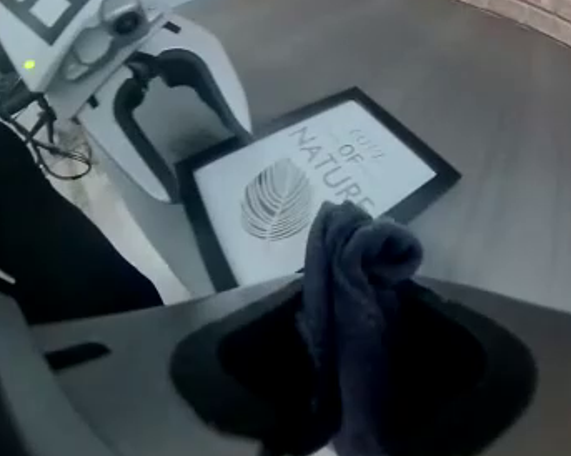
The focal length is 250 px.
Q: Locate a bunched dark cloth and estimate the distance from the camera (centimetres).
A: (x=352, y=290), 9 centimetres
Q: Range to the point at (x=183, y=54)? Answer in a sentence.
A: The point at (x=183, y=54) is at a depth of 15 centimetres.
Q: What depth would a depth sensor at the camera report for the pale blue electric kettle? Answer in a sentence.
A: I can't spot any pale blue electric kettle.
